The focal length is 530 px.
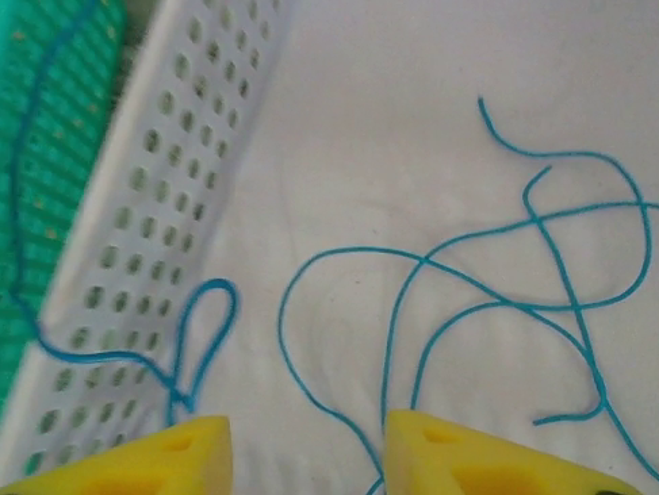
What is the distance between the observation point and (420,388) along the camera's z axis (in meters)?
0.21

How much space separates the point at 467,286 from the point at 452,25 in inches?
4.60

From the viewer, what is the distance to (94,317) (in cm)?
18.1

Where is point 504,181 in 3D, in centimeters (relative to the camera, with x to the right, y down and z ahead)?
(7.2, -2.7, 22.1)

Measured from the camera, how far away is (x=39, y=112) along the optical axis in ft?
0.66

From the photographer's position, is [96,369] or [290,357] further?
[290,357]

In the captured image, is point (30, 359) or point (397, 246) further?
point (397, 246)

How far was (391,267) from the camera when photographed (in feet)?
0.74

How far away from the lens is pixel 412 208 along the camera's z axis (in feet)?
0.74

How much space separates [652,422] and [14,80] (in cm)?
25.9

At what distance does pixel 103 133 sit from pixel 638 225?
245 millimetres

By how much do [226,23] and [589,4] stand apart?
0.15 m

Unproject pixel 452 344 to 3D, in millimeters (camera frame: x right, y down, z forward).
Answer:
(49, 39, 214)

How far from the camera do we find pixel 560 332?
20.7 cm

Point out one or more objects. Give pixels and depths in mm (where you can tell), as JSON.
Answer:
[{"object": "lilac basket", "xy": [179, 157], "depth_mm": 202}, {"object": "blue cables", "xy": [546, 238]}]

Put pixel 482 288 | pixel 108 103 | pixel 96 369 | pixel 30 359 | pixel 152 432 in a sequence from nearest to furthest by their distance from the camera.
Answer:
pixel 30 359, pixel 96 369, pixel 482 288, pixel 152 432, pixel 108 103

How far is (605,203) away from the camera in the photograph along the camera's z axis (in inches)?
8.30

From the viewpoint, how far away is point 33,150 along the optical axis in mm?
200
